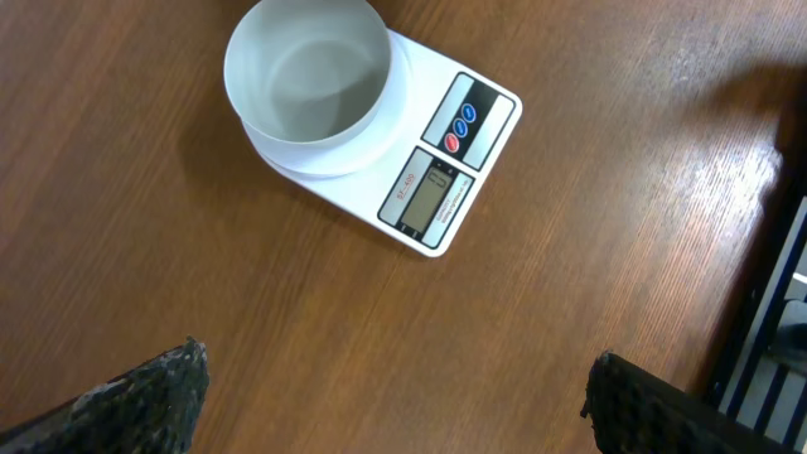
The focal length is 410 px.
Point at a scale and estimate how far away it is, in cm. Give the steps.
Location: (405, 174)
Opposite edges: (336, 204), (424, 47)
Size in the image = √((424 - 336)² + (204 - 47)²) = 180 px
Physical size ≈ 15.2 cm
Depth = focal length · physical size / size in the image = 410 · 15.2 / 180 = 34.6 cm
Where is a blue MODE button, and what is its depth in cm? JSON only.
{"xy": [469, 112], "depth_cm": 33.8}
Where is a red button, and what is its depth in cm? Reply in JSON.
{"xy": [452, 143], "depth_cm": 33.6}
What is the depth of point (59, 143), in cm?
38.6
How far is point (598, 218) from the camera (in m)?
0.337
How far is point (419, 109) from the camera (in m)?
0.337
